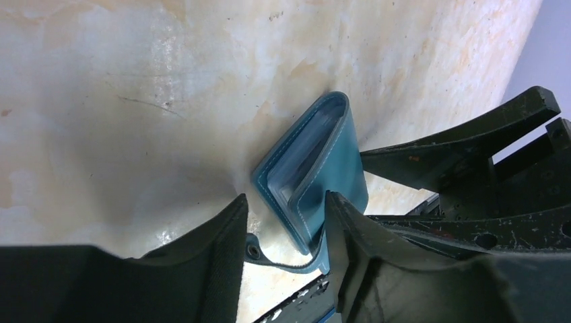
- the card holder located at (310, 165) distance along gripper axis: 18 mm
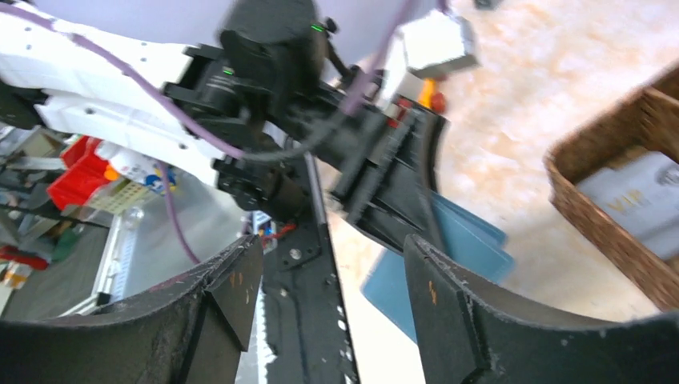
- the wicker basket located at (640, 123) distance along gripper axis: 159 mm
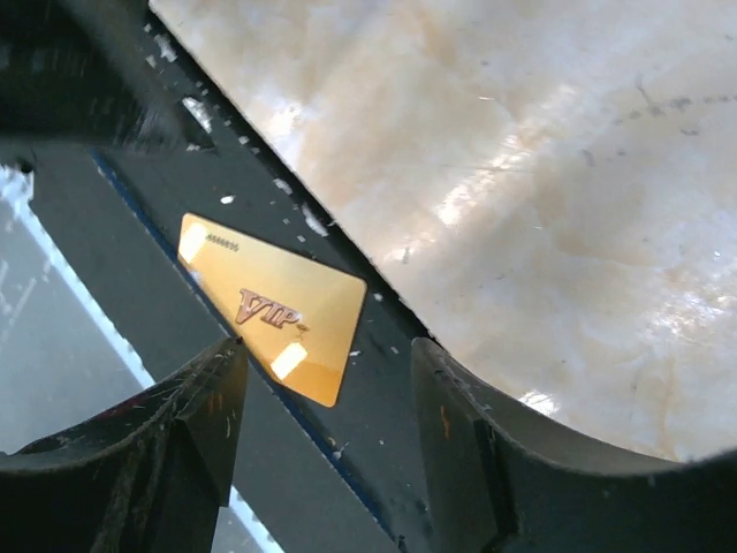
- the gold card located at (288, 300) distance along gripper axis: 38 mm
